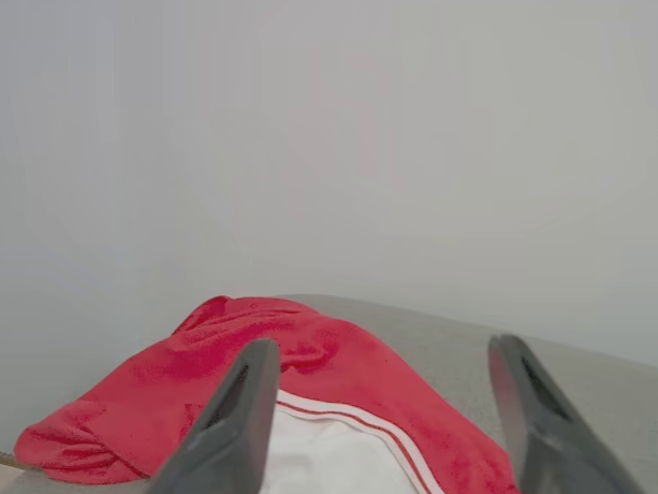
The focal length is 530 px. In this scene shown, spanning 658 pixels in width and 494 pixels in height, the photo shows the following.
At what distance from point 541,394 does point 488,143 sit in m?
0.584

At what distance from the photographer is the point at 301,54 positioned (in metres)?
0.691

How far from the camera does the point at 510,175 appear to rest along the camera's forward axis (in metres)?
0.625

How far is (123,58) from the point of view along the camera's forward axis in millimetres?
800

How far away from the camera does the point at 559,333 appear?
64.6cm

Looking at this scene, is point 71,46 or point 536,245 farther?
point 71,46

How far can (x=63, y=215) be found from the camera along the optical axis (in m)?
0.786

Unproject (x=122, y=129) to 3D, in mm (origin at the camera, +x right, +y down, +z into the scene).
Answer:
(-300, -170, 833)

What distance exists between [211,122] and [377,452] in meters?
0.604

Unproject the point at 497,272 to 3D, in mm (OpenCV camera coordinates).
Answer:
(216, 32, 660)

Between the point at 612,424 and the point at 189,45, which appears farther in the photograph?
the point at 189,45

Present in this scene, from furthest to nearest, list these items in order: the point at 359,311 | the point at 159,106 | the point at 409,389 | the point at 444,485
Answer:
the point at 159,106 → the point at 359,311 → the point at 409,389 → the point at 444,485

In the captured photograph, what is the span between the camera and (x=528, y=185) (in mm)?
620

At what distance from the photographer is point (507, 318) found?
67.0 centimetres

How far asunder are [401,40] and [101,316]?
2.045 feet

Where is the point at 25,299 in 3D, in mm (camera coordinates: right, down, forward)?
(-408, 72, 748)

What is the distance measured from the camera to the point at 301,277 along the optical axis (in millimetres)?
777

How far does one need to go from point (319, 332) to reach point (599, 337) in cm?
42.9

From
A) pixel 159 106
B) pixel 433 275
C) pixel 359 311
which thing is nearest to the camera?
pixel 359 311

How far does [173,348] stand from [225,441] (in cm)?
37.5

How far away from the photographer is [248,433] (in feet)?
0.266

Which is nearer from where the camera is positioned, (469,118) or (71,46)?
(469,118)

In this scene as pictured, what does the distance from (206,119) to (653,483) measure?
0.683 meters
